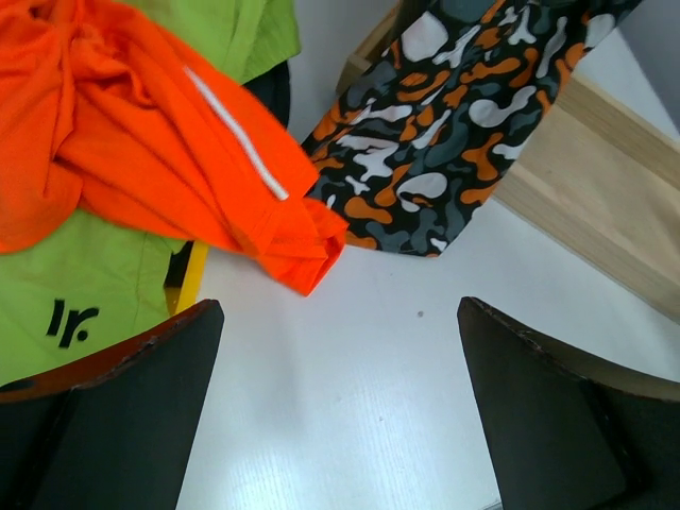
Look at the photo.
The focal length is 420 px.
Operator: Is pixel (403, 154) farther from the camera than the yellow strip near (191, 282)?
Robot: yes
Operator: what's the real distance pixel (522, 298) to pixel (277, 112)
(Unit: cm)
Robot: Around 34.5 centimeters, point to point.
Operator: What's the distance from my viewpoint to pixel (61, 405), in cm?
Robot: About 6.8 centimeters.
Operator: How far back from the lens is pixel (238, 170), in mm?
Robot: I'd estimate 326 millimeters.
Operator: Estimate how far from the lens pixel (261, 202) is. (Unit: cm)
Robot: 34.2 centimeters from the camera.
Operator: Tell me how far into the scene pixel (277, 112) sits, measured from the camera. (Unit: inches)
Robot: Pixel (277, 112) sits about 15.9 inches away.
